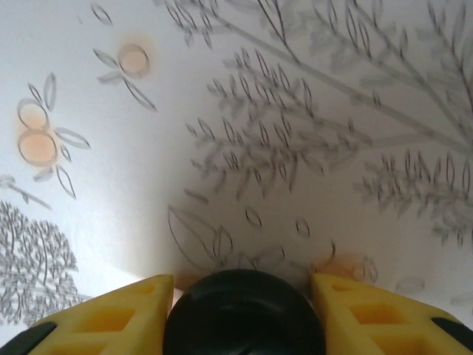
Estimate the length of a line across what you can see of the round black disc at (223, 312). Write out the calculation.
Actual size ≈ 4.1 cm
Endpoints: (171, 312), (313, 312)
Size in the image = 313 − 171 = 142 px
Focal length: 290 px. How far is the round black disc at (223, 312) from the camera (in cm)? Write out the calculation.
Distance = focal length × actual size ÷ size in the image = 290 × 4.1 ÷ 142 = 8.4 cm
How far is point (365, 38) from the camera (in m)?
0.074
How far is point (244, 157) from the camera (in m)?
0.085
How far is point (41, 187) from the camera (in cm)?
9.4
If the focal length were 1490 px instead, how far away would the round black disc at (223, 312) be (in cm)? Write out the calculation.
Distance = focal length × actual size ÷ size in the image = 1490 × 4.1 ÷ 142 = 43.0 cm
